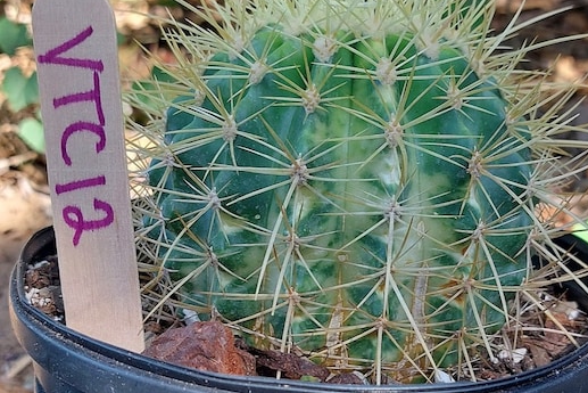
### More than 61 centimetres between the camera and the wooden plant label at 88,161?
[A] No [B] Yes
[A]

### Need depth of the cactus crown from the camera.
[A] 14.2 centimetres [B] 3.3 centimetres [C] 29.6 centimetres [D] 6.8 centimetres
[C]

### Tell me how far it is between the pot rim at 333,391 and point 289,342.
[A] 1.9 centimetres [B] 4.1 centimetres
[B]

### how about the pot rim, is it farther than 40 centimetres from the camera
[A] No [B] Yes
[A]

### What is the direct line distance between the red rock in soil at 203,349 and the wooden plant label at 88,161?
[A] 5.3 centimetres [B] 11.0 centimetres
[A]

